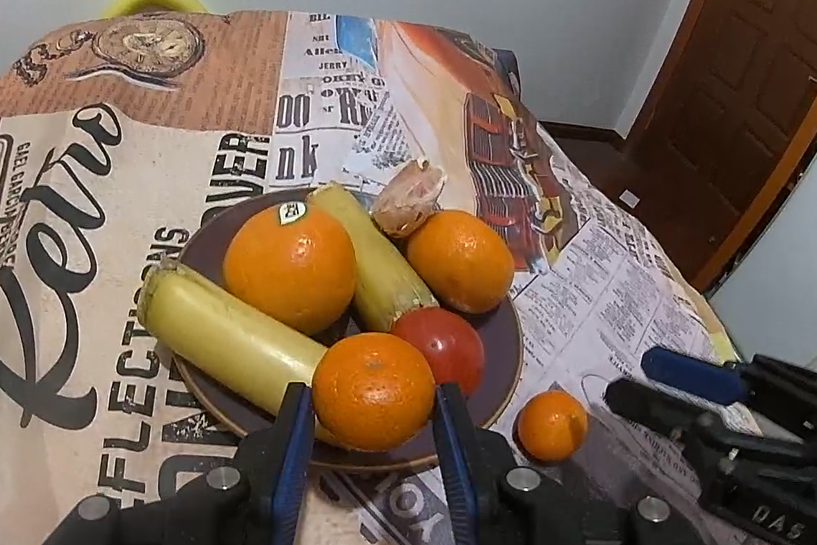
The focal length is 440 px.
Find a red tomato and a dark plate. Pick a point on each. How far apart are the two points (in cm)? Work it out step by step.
Red tomato: pixel (443, 347), depth ≈ 19.0 cm
Dark plate: pixel (501, 387), depth ≈ 21.4 cm
Offset in the image plane ≈ 4.2 cm
Depth offset = 21.4 - 19.0 = 2.4 cm
Total distance = sqrt(offset in the image plane^2 + depth offset^2) = sqrt(4.2^2 + 2.4^2) = 4.8 cm
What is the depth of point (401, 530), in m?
0.170
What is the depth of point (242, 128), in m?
0.353
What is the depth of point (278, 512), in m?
0.073
